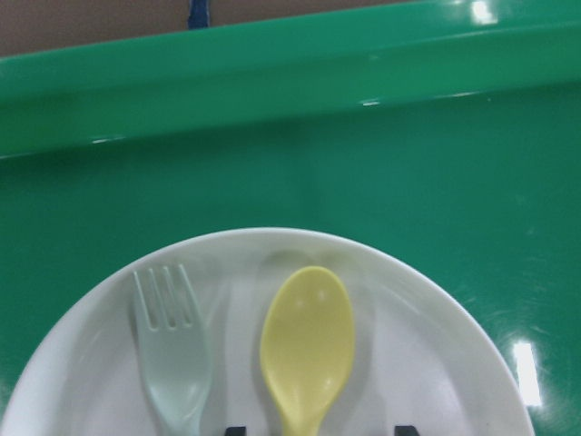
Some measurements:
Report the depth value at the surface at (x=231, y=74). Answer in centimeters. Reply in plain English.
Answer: The camera sees the surface at (x=231, y=74) at a depth of 13.5 cm.
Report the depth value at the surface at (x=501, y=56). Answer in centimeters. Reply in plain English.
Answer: The camera sees the surface at (x=501, y=56) at a depth of 14.7 cm.
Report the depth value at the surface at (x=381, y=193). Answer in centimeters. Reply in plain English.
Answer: The camera sees the surface at (x=381, y=193) at a depth of 16.6 cm.
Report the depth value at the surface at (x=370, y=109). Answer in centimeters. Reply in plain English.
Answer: The camera sees the surface at (x=370, y=109) at a depth of 16.5 cm.
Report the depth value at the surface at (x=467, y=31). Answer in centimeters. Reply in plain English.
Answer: The camera sees the surface at (x=467, y=31) at a depth of 13.4 cm.
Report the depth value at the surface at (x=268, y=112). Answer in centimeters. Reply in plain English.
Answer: The camera sees the surface at (x=268, y=112) at a depth of 16.0 cm.
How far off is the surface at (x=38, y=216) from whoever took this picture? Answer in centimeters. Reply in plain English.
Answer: By my estimate, the surface at (x=38, y=216) is 16.3 cm from the camera.
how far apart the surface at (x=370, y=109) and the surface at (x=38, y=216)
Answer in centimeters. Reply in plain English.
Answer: The distance separating the surface at (x=370, y=109) and the surface at (x=38, y=216) is roughly 13.6 cm.
